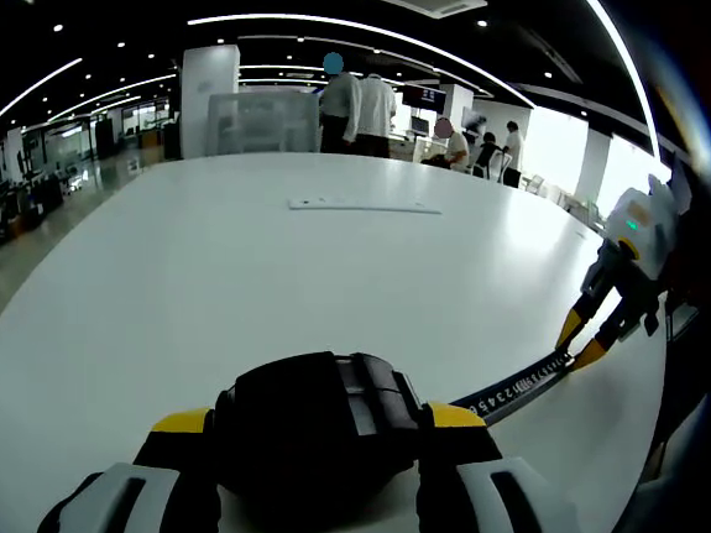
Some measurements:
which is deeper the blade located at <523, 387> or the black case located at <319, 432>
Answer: blade
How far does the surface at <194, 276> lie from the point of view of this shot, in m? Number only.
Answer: 0.230
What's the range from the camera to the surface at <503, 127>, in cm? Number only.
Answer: 494.1
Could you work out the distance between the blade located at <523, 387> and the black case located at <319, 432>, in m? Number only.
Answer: 0.185
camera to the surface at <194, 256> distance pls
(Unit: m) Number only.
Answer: 0.258
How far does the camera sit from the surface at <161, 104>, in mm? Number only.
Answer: 3679
